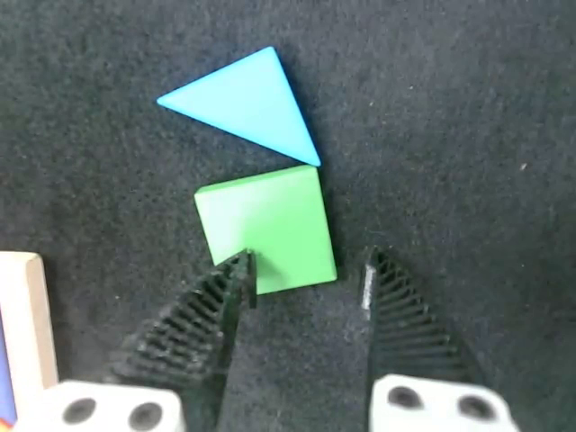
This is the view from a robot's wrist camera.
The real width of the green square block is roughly 35 mm.
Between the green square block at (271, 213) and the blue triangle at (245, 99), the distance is 32 mm.
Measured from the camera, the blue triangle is 109 mm away.
